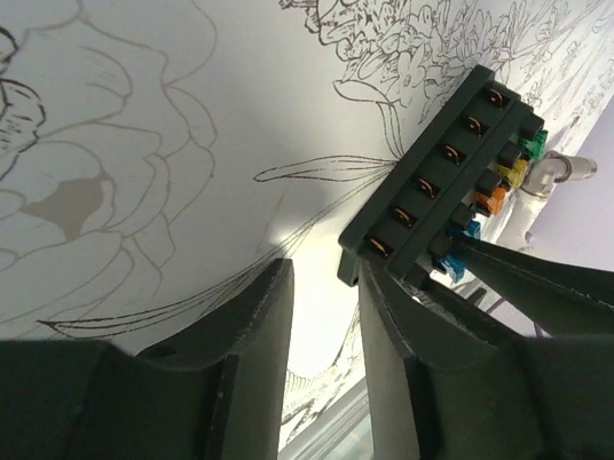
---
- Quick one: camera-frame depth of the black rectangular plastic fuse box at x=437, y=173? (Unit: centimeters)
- Measured from the camera, the black rectangular plastic fuse box at x=437, y=173 is 17.4 cm away.
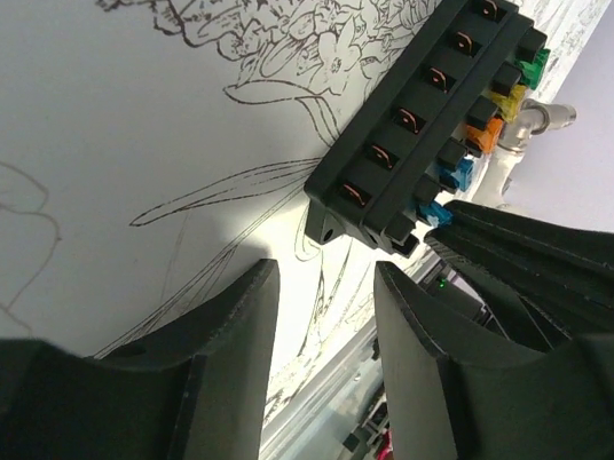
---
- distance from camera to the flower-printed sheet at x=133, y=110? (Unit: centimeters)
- The distance between the lens and the flower-printed sheet at x=133, y=110 is 7.6 cm.
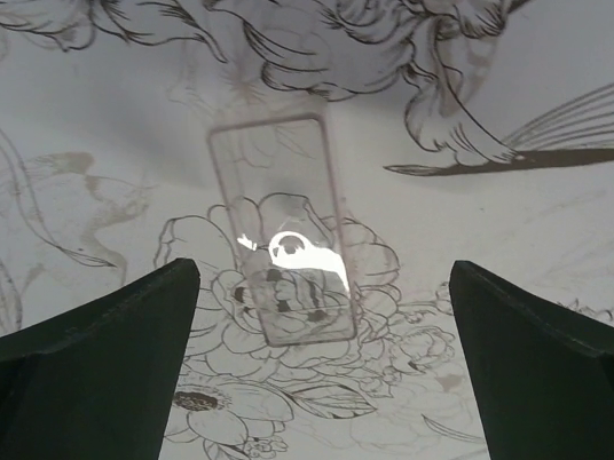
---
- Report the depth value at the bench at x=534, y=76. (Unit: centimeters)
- From where the picture was taken, the bench at x=534, y=76 is about 14.3 cm away.
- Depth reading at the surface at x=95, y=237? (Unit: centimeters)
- Judging by eye, the surface at x=95, y=237 is 18.6 cm from the camera.
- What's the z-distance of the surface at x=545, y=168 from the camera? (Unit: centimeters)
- From the viewpoint of this photo, the surface at x=545, y=168 is 16.0 cm away.
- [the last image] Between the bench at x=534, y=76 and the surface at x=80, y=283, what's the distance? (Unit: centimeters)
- Taking depth into account, the bench at x=534, y=76 and the surface at x=80, y=283 are 19.7 cm apart.
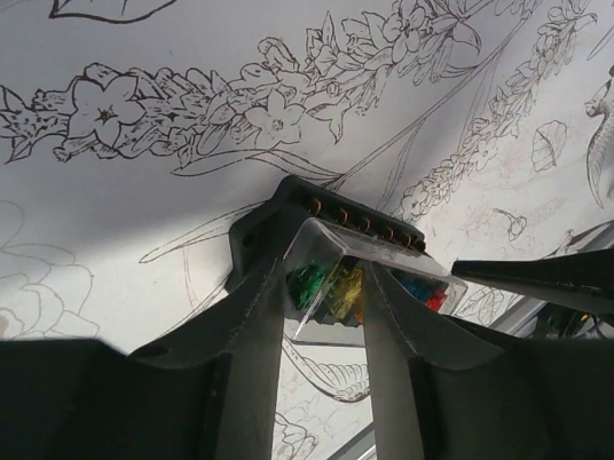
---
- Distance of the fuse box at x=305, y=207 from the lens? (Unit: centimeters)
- The camera sees the fuse box at x=305, y=207 at a depth of 16.5 cm.
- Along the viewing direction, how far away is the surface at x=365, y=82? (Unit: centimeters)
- In camera coordinates, the surface at x=365, y=82 has a depth of 16.6 cm.
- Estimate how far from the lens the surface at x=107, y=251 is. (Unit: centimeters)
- The distance from the camera to the surface at x=107, y=251 is 14.2 cm.
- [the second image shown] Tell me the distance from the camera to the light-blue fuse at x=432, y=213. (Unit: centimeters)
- Judging by eye, the light-blue fuse at x=432, y=213 is 15.0 cm from the camera.
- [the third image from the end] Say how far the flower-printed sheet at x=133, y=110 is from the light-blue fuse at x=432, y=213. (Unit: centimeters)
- distance from the flower-printed sheet at x=133, y=110 to the light-blue fuse at x=432, y=213 is roughly 10.4 cm
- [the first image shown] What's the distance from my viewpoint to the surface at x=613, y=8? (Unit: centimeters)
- The range from the camera to the surface at x=613, y=8 is 29.6 cm.
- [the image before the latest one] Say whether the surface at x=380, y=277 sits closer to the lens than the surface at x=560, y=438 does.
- No
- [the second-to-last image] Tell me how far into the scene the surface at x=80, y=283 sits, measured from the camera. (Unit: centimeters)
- The camera sees the surface at x=80, y=283 at a depth of 19.9 cm.
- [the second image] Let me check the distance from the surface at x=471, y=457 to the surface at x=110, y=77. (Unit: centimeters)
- The distance from the surface at x=471, y=457 to the surface at x=110, y=77 is 7.5 cm.
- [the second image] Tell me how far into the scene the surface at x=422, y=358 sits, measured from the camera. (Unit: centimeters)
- The surface at x=422, y=358 has a depth from the camera of 7.2 cm.
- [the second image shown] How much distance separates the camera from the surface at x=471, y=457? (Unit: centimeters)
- The estimated depth of the surface at x=471, y=457 from the camera is 5.8 cm.
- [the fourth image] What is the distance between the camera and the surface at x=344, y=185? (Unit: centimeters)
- Seen from the camera, the surface at x=344, y=185 lies at a depth of 18.6 cm.
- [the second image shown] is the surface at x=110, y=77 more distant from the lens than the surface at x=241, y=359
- No
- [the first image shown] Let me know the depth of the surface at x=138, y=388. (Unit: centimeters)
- From where the picture was taken, the surface at x=138, y=388 is about 4.0 cm away.
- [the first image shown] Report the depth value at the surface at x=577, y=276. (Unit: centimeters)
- The range from the camera to the surface at x=577, y=276 is 14.4 cm.
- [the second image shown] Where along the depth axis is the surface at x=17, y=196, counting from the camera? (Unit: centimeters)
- Relative to the camera, the surface at x=17, y=196 sits at a depth of 6.9 cm.
